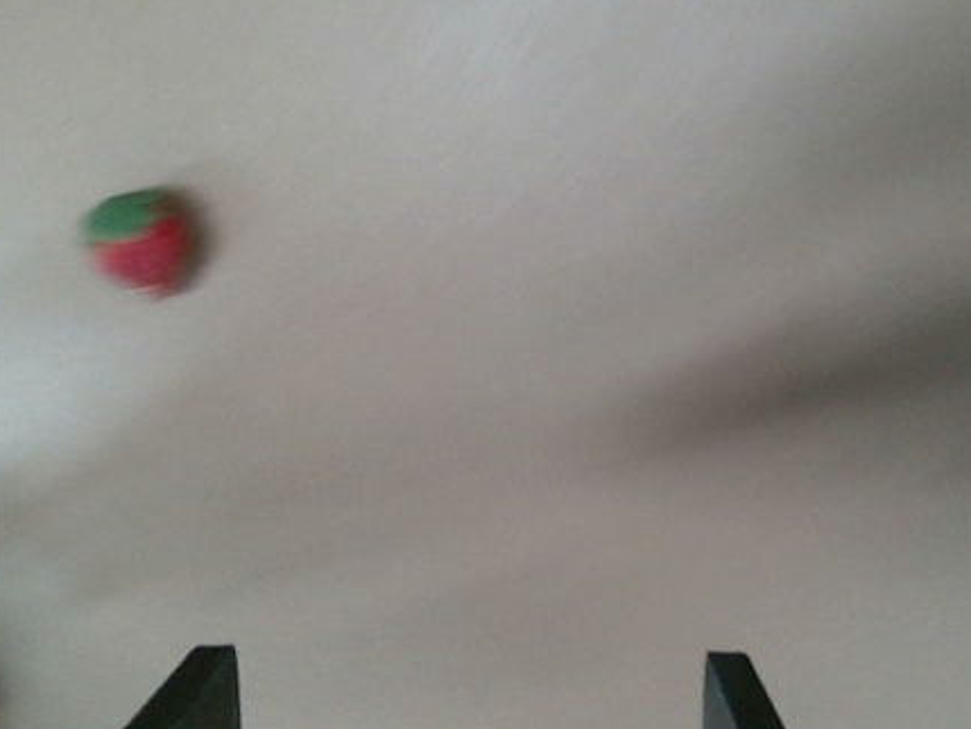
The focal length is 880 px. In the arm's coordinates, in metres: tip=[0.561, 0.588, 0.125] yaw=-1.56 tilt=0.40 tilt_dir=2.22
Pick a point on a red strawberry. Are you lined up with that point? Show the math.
Red strawberry: pixel (139, 229)
Where the gripper would land: (621, 423)
Offset right in the image ≈ -0.155 m
Offset up in the image ≈ 0.055 m
Image right, in the arm's axes = (cos(yaw), sin(yaw)) = (cos(-1.56), sin(-1.56)) = (0.011, -1.000)
Image up, in the arm's axes = (-sin(yaw), cos(yaw)) = (1.000, 0.011)
Move = offset right × image right + offset up × image up = -0.155 × (0.011, -1.000) + 0.055 × (1.000, 0.011) = (0.053, 0.156) m
Target = tip + move = (0.561, 0.588) + (0.053, 0.156) = (0.614, 0.744) m
Length of the move = √(0.053² + 0.156²) = 0.165 m
Lined up (within 0.02 m)? 0.165 ≥ 0.02, so no
